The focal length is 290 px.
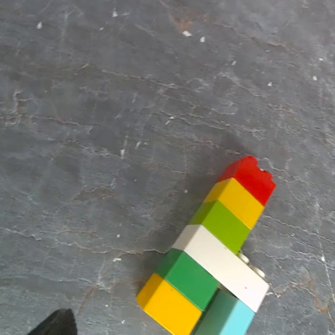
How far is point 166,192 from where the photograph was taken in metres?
0.22

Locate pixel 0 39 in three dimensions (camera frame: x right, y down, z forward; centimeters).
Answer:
(-10.7, -7.9, 21.2)

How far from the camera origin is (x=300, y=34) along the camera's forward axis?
0.923ft

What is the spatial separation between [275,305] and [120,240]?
0.435ft

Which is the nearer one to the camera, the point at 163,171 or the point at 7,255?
the point at 7,255

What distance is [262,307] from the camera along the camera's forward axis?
220 millimetres

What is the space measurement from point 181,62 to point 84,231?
0.470 ft

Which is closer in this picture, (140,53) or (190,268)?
(190,268)

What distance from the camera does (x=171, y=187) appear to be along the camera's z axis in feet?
0.72

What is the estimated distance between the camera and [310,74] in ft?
0.90

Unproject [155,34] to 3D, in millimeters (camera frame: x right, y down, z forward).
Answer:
(-8, -101, 240)

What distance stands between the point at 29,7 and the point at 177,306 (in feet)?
0.70

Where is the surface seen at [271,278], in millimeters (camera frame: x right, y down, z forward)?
(86, 85, 226)

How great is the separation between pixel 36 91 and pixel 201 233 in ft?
0.47

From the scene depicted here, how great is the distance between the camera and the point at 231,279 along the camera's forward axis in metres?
0.19

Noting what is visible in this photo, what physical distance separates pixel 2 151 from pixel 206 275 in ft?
0.48

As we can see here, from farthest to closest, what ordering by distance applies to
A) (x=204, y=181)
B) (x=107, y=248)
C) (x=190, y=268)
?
1. (x=204, y=181)
2. (x=107, y=248)
3. (x=190, y=268)

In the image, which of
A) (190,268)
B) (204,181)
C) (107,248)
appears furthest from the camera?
(204,181)

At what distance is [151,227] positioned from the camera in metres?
0.21

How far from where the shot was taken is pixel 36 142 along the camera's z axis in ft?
0.67

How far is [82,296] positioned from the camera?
195mm

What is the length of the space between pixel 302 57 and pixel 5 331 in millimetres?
313

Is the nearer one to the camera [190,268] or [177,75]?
[190,268]
